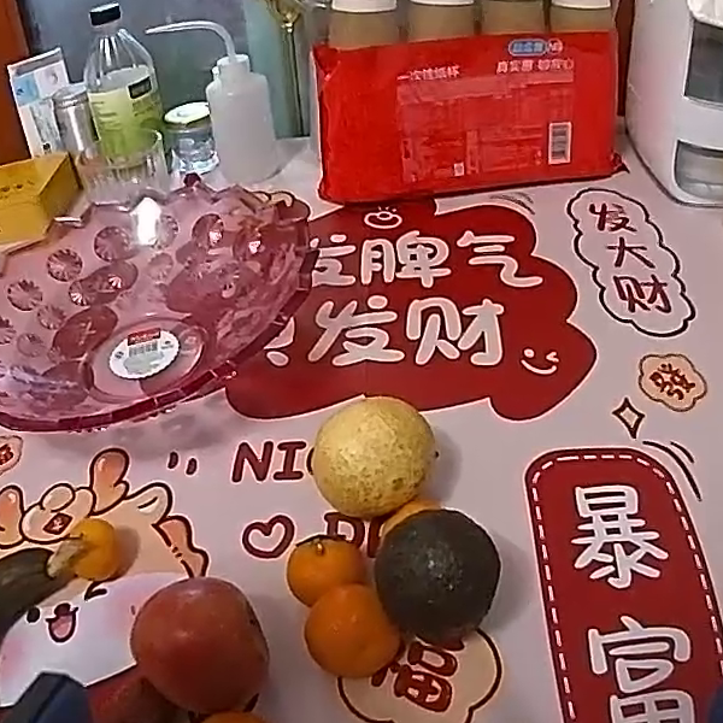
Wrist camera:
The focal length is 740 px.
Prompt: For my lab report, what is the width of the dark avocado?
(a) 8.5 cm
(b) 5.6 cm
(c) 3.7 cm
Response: (b) 5.6 cm

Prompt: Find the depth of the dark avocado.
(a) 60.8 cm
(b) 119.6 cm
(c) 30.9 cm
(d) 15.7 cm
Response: (c) 30.9 cm

